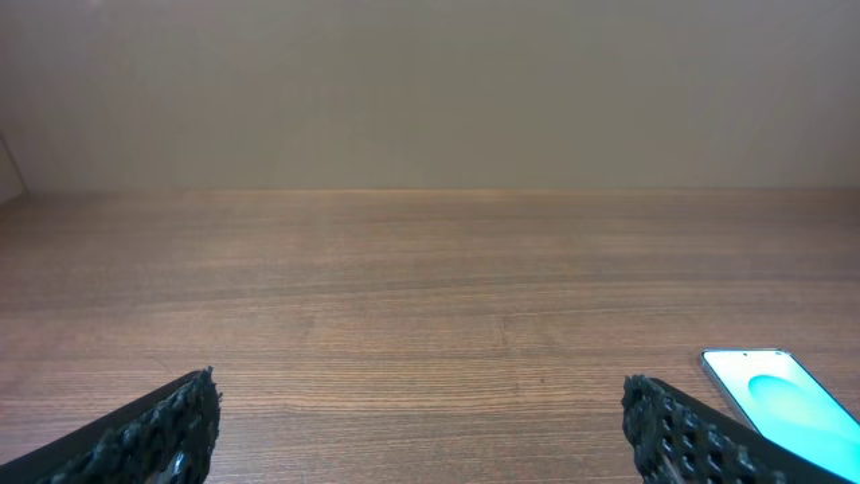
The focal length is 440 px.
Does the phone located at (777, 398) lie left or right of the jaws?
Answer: Hmm, right.
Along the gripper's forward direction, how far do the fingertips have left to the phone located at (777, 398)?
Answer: Roughly 6.0 inches ahead of the tips.
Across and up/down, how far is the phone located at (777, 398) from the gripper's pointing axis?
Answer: Shift 9.5 inches right and 6.2 inches down.
